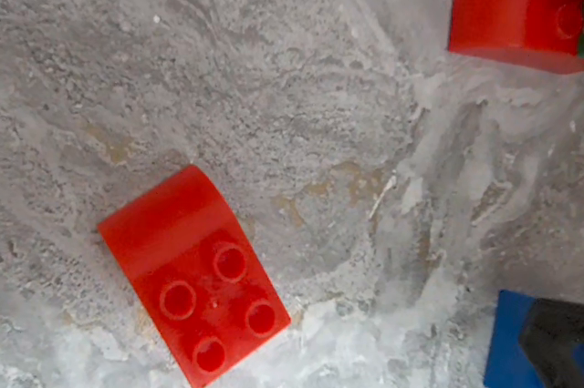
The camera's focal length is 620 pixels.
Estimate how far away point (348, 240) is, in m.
0.187
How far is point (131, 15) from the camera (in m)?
0.167
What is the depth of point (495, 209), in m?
0.200
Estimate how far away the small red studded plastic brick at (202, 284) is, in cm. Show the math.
Real size: about 4.8 cm
Edges: (148, 192), (245, 356)
Size in pixels = sqrt((245 - 148)^2 + (356 - 192)^2) = 191 px
Depth = focal length * real size / size in pixels = 620 * 4.8 / 191 = 15.6 cm
